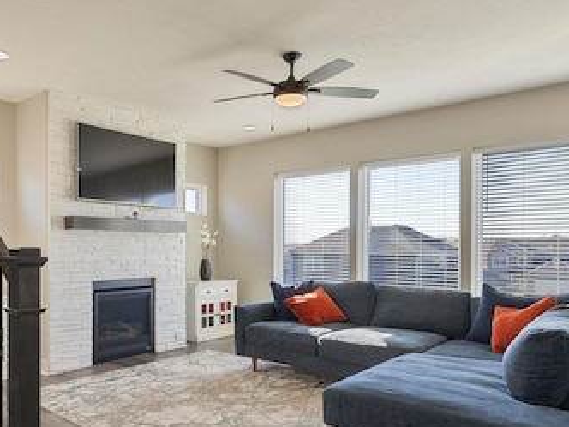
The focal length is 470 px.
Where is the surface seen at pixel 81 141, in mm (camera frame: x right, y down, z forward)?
(-2154, -763, 4664)

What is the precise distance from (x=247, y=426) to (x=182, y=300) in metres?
2.83

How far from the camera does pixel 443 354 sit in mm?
3781

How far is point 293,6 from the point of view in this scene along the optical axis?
10.8ft

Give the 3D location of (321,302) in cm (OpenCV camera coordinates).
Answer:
(34, 94, 496)

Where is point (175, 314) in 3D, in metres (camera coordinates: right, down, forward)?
(-1.39, 1.28, 5.65)

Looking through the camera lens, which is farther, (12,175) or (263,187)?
(263,187)

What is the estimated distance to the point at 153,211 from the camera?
5502mm

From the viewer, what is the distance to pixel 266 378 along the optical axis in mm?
4448

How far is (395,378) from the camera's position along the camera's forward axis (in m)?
2.75

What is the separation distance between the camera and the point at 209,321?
6260 millimetres

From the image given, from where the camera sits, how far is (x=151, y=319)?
534 centimetres

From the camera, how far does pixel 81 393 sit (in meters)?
3.64

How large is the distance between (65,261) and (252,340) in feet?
6.83

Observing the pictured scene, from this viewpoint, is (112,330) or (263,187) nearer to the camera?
(112,330)

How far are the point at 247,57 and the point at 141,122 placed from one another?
6.31 feet

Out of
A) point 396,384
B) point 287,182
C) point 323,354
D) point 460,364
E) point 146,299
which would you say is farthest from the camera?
point 287,182

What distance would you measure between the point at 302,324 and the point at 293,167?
265 centimetres

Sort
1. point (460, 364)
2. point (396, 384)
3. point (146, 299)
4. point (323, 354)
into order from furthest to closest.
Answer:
point (146, 299) > point (323, 354) > point (460, 364) > point (396, 384)

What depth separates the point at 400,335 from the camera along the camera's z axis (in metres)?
4.38

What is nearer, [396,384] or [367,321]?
[396,384]

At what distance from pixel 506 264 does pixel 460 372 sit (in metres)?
2.65

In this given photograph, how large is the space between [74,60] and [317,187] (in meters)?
3.65
